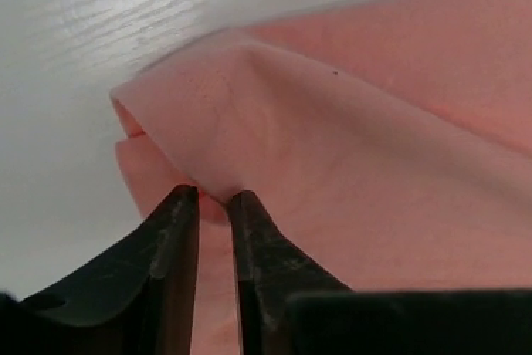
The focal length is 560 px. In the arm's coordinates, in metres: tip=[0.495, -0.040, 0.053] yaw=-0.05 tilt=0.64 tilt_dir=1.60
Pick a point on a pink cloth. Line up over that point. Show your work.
Pink cloth: pixel (483, 131)
Spot straight below the gripper: (220, 176)
Gap right in the image ≈ 0.080 m
Gap up in the image ≈ 0.012 m
Image right, in the arm's axes = (cos(yaw), sin(yaw)) = (cos(-0.05), sin(-0.05)) = (0.999, -0.050)
Image up, in the arm's axes = (-sin(yaw), cos(yaw)) = (0.050, 0.999)
Move = gap right * image right + gap up * image up = 0.080 * (0.999, -0.050) + 0.012 * (0.050, 0.999) = (0.081, 0.008) m
New position = tip + move = (0.495, -0.040) + (0.081, 0.008) = (0.576, -0.032) m
Distance to move = sqrt(0.081^2 + 0.008^2) = 0.081 m
Lined up before moving (within 0.02 m)? 0.081 >= 0.02, so no
